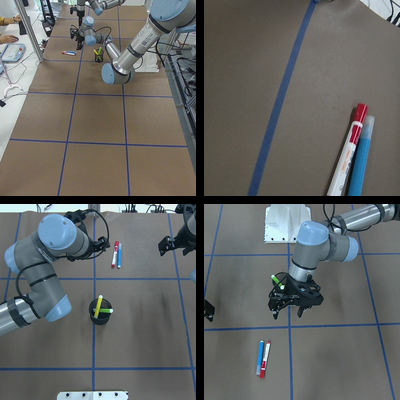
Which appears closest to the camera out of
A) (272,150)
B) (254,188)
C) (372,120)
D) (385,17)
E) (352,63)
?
(254,188)

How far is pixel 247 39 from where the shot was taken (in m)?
0.35

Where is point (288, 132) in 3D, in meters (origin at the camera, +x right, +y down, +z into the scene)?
(-0.016, 0.042, 0.324)

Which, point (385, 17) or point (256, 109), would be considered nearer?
point (256, 109)

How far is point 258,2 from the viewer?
1.238ft

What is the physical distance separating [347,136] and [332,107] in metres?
0.04

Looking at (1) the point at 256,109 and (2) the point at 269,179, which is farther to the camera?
(1) the point at 256,109

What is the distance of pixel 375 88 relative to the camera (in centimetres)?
40.1

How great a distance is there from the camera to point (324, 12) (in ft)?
1.37

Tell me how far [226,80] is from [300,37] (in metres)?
0.13

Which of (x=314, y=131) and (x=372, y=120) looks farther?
(x=372, y=120)

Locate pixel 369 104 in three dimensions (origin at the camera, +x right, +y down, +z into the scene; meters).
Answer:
(0.101, 0.009, 0.384)

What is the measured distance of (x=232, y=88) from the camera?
31.8 centimetres

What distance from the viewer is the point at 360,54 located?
414 millimetres

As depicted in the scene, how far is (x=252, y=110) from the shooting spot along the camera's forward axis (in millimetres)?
317

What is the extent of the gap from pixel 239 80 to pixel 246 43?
0.05 meters

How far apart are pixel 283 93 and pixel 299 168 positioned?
0.314 ft

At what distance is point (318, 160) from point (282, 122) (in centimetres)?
6.5

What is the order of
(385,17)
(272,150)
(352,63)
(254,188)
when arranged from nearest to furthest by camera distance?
(254,188)
(272,150)
(352,63)
(385,17)

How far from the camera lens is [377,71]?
41.5cm

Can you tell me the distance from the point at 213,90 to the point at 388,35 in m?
0.32

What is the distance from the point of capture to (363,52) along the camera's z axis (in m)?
0.42

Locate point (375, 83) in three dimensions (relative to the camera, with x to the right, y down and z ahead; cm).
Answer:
(11.6, -2.3, 40.4)
